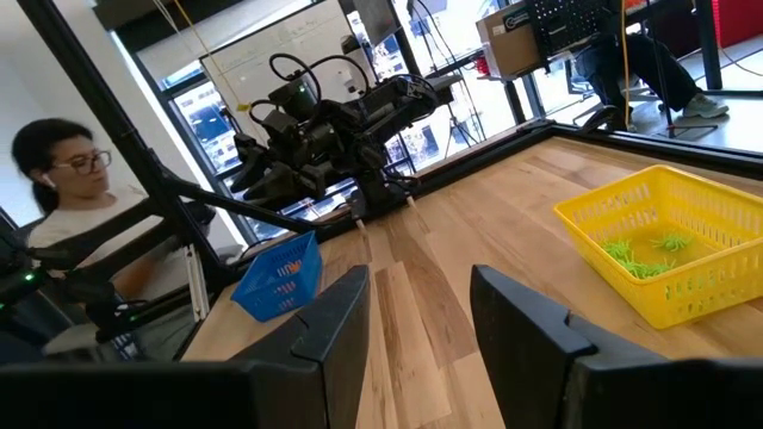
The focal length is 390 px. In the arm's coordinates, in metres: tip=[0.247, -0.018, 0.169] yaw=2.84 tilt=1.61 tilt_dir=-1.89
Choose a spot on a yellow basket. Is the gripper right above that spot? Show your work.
Yellow basket: at (663, 201)
Where the gripper would land: below the picture
Error right in the picture ≈ 0.213 m
Error up in the picture ≈ 0.261 m
Picture right, in the arm's axes = (cos(yaw), sin(yaw)) = (cos(2.84), sin(2.84)) = (-0.955, 0.297)
Picture up, in the arm's axes = (-sin(yaw), cos(yaw)) = (-0.297, -0.955)
Move = error right × picture right + error up × picture up = 0.213 × (-0.955, 0.297) + 0.261 × (-0.297, -0.955) = (-0.281, -0.186) m
New position = tip + move = (0.247, -0.018) + (-0.281, -0.186) = (-0.034, -0.204) m
Distance to move = √((-0.281)² + (-0.186)²) = 0.337 m
Lined up (within 0.02 m)? 0.337 ≥ 0.02, so no
